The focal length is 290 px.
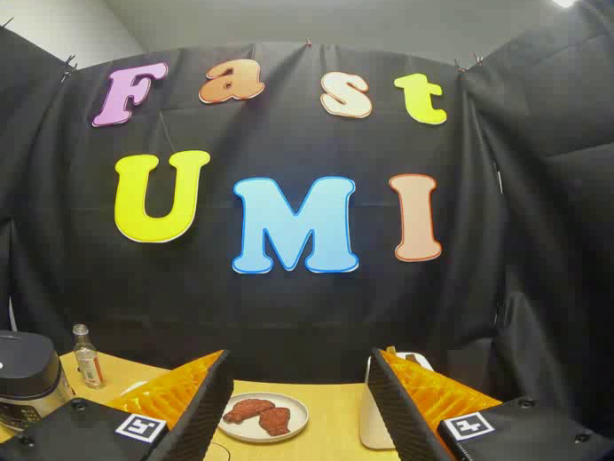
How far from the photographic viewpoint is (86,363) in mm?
483

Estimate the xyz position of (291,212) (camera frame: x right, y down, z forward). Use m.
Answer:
(-0.045, -0.058, 0.823)

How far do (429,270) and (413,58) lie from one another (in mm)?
1085

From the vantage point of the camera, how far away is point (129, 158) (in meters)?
0.766

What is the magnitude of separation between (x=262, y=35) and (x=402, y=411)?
219.9cm

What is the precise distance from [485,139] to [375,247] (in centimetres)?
68.7

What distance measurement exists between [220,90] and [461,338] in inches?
49.79

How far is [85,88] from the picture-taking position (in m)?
0.764

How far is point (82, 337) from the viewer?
499 mm

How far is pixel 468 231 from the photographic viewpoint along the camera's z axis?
858 mm

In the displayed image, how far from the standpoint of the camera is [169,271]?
76.3 centimetres

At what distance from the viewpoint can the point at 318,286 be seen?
807mm

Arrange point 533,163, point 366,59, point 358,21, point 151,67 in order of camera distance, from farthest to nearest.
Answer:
1. point 358,21
2. point 366,59
3. point 151,67
4. point 533,163

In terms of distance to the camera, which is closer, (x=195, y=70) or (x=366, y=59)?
(x=195, y=70)

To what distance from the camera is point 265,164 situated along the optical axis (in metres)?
0.837

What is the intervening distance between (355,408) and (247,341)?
38.0 centimetres

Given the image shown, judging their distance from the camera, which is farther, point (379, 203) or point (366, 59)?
point (366, 59)

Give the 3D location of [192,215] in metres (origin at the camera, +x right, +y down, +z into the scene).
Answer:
(-0.327, -0.050, 0.771)

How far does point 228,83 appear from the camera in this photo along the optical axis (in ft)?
2.790

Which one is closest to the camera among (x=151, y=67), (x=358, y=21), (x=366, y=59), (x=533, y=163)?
(x=533, y=163)

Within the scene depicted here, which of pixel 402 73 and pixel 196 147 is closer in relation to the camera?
pixel 196 147

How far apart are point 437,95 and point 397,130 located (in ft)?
1.182

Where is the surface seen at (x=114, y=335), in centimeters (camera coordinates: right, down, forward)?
(-62.4, 38.4, 71.4)
